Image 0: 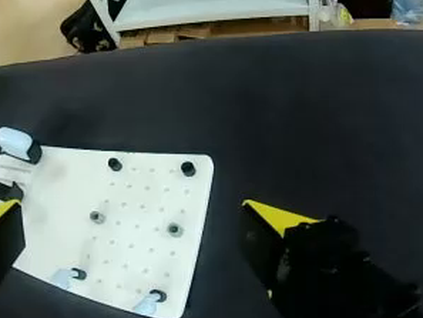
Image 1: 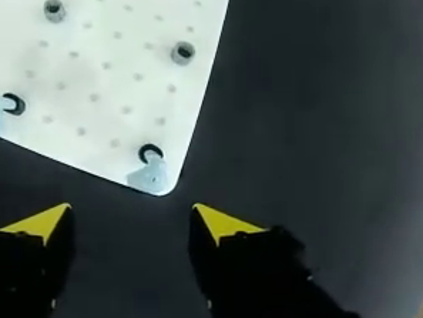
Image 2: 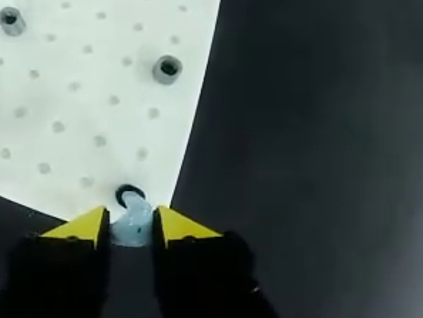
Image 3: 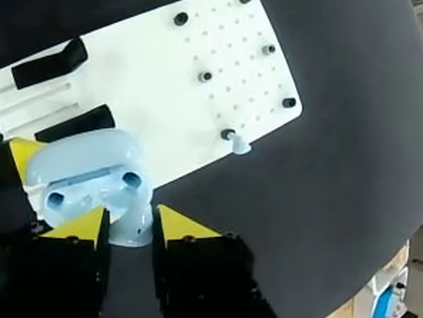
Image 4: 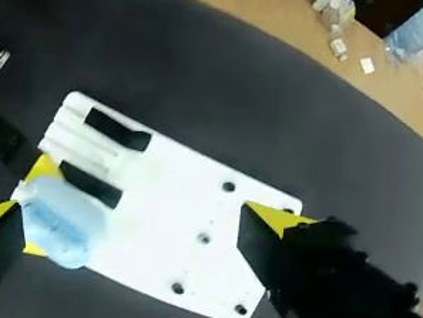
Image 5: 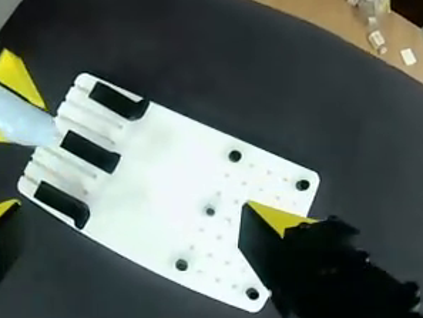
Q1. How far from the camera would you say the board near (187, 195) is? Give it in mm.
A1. 304 mm.

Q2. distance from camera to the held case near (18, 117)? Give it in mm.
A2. 139 mm.

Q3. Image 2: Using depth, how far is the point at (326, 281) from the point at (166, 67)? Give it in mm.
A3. 172 mm.

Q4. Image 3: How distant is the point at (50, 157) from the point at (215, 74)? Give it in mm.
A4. 213 mm.

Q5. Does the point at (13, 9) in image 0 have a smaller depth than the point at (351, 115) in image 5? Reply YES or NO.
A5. NO.

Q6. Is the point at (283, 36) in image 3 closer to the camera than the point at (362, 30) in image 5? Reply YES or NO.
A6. YES.

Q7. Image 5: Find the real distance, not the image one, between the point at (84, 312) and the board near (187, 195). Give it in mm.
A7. 171 mm.

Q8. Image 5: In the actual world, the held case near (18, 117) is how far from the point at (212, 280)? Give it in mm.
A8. 238 mm.

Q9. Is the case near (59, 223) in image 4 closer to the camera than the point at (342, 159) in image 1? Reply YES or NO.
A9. YES.

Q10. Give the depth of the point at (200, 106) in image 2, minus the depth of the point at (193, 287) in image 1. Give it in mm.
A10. -26 mm.

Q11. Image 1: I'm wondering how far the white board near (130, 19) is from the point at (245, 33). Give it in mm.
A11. 79 mm.

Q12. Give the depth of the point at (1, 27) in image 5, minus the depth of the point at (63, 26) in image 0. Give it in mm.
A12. -1366 mm.

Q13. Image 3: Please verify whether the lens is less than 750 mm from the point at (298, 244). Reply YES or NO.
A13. YES.

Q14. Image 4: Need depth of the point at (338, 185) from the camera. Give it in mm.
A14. 376 mm.

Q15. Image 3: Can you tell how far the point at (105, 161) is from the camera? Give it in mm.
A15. 111 mm.

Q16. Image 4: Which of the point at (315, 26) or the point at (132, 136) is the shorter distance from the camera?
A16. The point at (132, 136).

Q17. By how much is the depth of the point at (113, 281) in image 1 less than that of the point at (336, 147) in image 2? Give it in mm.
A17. 26 mm.

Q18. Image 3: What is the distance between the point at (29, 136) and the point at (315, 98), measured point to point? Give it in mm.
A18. 312 mm.

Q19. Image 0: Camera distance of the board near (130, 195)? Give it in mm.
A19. 291 mm.

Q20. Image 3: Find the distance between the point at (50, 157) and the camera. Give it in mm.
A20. 104 mm.

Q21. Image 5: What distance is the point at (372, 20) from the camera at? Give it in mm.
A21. 1172 mm.

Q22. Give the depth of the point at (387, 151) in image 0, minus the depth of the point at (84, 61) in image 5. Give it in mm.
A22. -60 mm.

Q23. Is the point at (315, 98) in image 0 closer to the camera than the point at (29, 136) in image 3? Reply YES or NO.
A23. NO.

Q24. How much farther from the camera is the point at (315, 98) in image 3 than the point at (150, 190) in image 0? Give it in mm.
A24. 53 mm.

